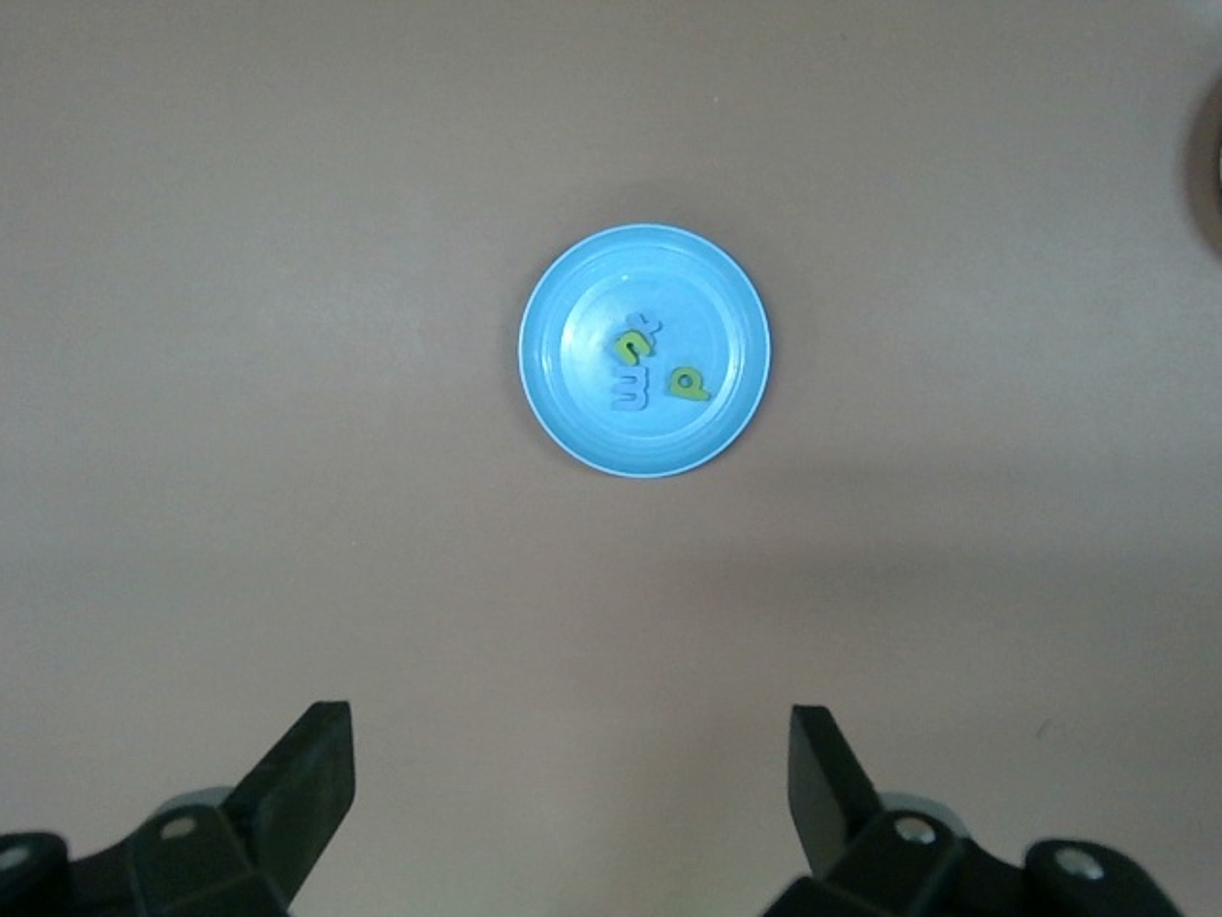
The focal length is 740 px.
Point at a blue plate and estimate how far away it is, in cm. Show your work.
Location: (573, 411)
Opposite edges: (518, 351), (772, 351)
Span in the image = 772 - 518 = 254 px
Real span ≈ 20.2 cm
Distance = focal length * real span / span in the image = 740 * 20.2 / 254 = 58.9 cm
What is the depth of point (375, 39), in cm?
58.3
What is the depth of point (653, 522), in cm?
62.6
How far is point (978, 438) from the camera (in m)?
0.611
